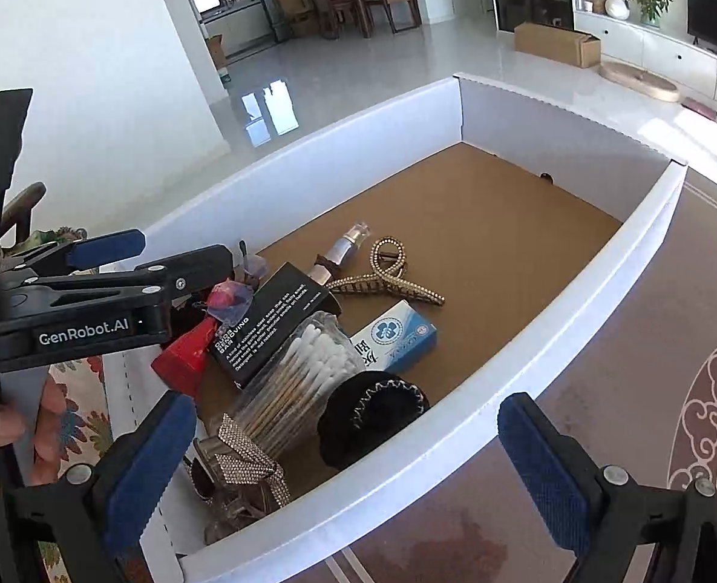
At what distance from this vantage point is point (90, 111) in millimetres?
1335

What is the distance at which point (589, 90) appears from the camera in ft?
5.774

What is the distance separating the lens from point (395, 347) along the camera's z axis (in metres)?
0.274

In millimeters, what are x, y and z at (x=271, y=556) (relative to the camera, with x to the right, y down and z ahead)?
(-40, 126, 140)

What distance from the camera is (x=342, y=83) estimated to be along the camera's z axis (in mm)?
2485

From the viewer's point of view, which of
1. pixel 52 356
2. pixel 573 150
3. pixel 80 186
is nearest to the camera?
pixel 52 356

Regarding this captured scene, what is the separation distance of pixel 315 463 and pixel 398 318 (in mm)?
126

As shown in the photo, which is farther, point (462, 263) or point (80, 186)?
point (80, 186)

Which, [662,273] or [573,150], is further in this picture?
[573,150]

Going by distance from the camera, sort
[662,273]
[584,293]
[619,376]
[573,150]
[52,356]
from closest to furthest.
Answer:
[52,356]
[584,293]
[619,376]
[662,273]
[573,150]

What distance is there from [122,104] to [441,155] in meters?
1.785

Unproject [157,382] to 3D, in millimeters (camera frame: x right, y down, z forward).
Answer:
(-159, 73, 259)

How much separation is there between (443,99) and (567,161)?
0.576ft

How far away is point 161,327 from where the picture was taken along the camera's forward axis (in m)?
0.110

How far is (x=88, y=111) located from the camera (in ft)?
4.349

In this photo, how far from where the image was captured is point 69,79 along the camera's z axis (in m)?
1.164

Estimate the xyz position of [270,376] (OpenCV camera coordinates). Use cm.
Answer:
(-6.1, 5.9, 24.9)

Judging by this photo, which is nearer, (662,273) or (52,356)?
(52,356)

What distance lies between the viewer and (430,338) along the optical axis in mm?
280

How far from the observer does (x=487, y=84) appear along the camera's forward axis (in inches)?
15.31

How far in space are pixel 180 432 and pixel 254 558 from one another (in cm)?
8.6

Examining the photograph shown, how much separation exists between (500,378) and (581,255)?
22.9cm

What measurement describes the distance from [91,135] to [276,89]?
1766 mm
